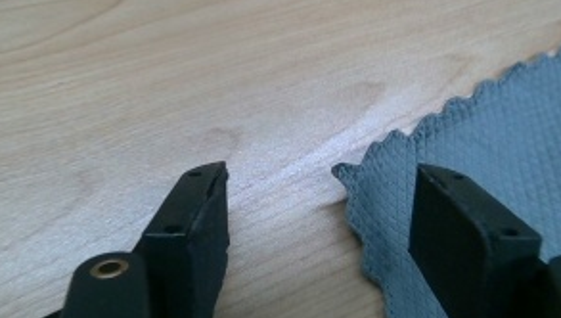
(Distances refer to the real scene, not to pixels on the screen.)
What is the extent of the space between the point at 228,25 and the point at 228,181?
2.25 inches

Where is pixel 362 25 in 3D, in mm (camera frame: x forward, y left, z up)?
(149, -29, 47)

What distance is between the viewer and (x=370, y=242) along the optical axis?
0.114 metres

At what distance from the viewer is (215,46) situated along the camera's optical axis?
5.43 inches

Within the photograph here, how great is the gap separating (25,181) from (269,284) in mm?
72

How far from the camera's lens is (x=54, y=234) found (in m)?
0.107

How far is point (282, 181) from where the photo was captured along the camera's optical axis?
12.0cm

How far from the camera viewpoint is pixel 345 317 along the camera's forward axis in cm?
10.5

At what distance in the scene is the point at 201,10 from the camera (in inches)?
5.67

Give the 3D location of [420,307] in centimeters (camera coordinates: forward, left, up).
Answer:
(10.7, -3.7, -3.9)

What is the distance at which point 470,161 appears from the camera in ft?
0.422

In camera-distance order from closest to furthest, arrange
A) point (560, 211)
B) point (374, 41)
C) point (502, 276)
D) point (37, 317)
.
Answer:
point (502, 276) < point (37, 317) < point (560, 211) < point (374, 41)

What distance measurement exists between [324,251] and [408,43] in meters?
0.082

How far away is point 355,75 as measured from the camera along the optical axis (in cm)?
13.9

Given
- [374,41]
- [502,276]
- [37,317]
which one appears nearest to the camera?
[502,276]

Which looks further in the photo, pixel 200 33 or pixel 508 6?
pixel 508 6

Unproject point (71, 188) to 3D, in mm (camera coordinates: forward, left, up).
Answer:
(112, 57, -8)

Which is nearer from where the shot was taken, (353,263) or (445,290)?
(445,290)

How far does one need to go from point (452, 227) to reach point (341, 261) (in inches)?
1.56

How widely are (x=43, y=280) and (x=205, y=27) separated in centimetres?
9.1

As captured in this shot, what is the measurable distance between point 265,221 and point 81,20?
91mm

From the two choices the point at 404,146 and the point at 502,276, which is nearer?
the point at 502,276

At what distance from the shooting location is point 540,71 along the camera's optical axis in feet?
0.482
